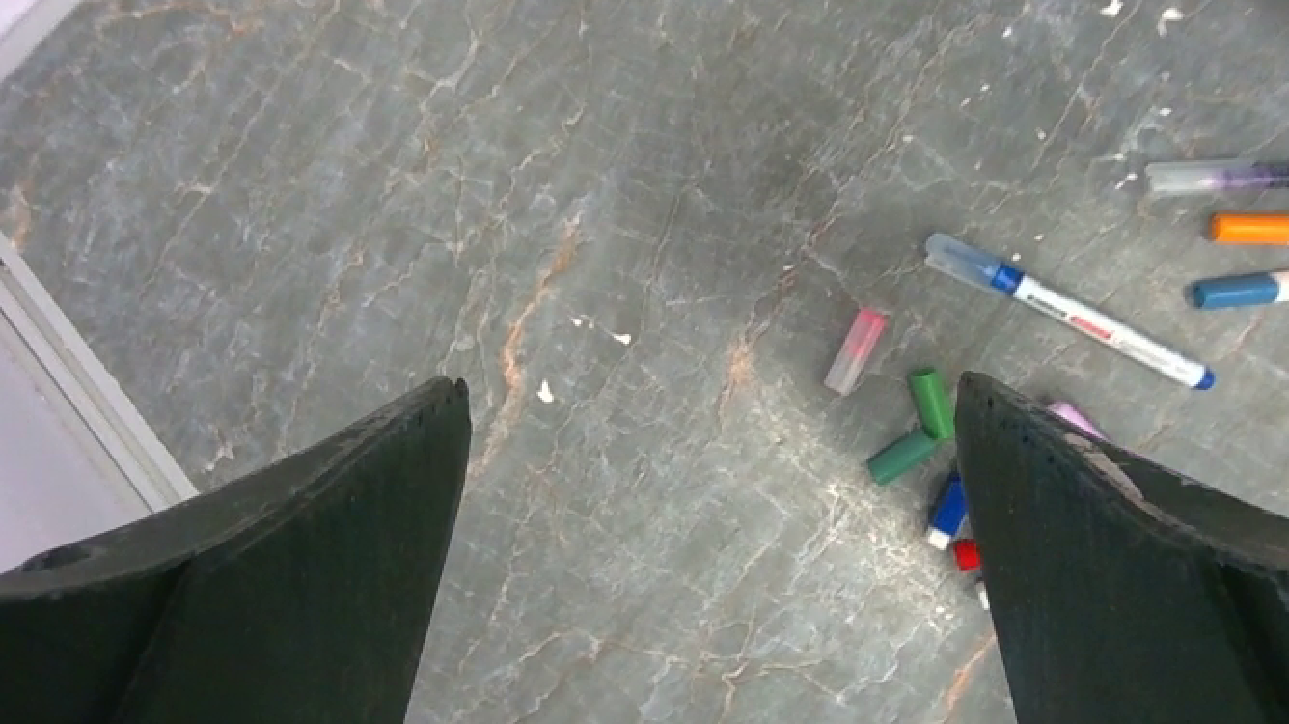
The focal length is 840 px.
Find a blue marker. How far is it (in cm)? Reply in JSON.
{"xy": [959, 259], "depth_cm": 37.1}
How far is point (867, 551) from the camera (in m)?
0.39
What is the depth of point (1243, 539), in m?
0.08
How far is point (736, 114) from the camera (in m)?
0.39
